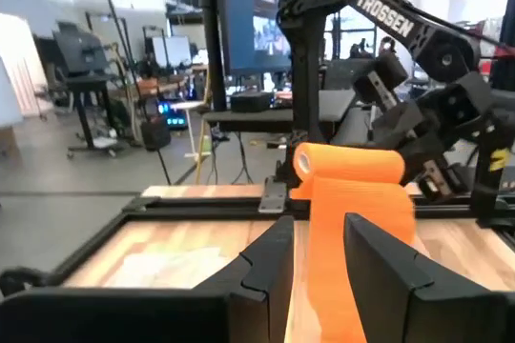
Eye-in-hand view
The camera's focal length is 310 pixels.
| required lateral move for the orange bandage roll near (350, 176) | right |
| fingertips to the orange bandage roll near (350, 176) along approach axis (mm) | 169 |
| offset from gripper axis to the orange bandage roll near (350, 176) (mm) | right: 40 / down: 43 |
